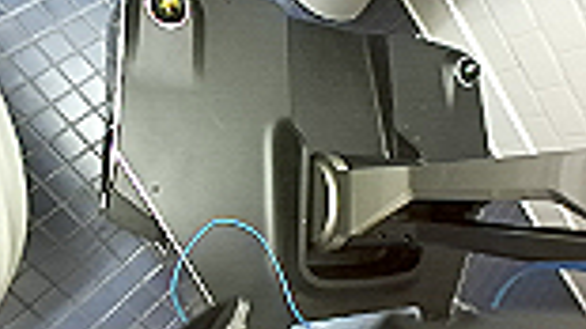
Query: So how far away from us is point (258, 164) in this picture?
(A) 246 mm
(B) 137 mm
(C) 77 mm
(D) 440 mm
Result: (D) 440 mm
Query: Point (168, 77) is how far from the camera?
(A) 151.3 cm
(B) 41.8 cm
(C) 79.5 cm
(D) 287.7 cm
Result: (B) 41.8 cm
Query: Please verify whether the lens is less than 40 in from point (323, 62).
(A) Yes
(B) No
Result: (A) Yes
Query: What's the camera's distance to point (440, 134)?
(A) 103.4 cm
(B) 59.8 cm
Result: (B) 59.8 cm
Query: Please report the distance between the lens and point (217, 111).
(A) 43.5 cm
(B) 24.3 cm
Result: (A) 43.5 cm
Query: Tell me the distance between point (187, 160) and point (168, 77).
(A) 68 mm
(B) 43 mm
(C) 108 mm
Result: (C) 108 mm
